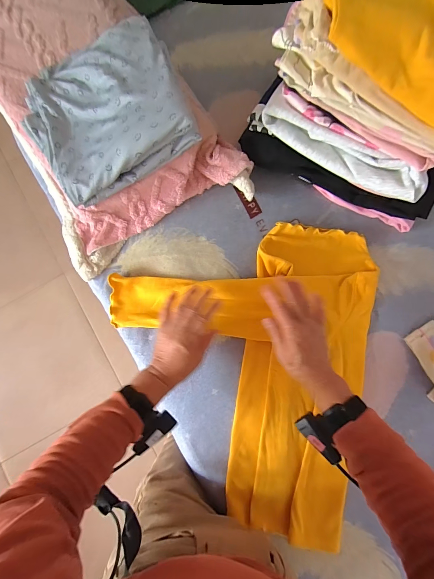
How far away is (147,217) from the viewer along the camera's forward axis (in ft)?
1.764

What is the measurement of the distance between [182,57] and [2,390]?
1.546m

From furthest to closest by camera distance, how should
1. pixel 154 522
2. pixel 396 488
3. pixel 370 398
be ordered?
1. pixel 370 398
2. pixel 154 522
3. pixel 396 488

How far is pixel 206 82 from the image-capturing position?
61.3 centimetres

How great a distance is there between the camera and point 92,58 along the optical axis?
18.81 inches

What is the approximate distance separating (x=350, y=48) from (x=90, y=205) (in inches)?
17.33

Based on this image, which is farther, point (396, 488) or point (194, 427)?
point (194, 427)

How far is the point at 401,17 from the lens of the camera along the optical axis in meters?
0.357

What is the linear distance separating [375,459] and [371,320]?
0.259 meters

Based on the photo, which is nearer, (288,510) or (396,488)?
(396,488)

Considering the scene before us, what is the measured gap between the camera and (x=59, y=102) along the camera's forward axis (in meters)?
0.494

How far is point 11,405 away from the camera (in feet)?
4.399

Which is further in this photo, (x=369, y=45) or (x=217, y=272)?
(x=217, y=272)

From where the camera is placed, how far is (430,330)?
51.6cm

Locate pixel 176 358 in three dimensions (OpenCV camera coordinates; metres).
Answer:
(-0.061, 0.104, 0.428)

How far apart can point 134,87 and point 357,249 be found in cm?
47.4

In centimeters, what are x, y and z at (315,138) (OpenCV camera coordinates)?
(17.1, -26.3, 49.2)

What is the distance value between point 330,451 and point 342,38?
537mm

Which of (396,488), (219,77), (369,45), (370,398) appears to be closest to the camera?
(396,488)

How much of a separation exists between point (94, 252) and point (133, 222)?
94mm

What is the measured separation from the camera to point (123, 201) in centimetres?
52.2

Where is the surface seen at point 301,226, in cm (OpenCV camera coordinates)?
(16.3, -12.2, 54.5)

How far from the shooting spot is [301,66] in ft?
1.380
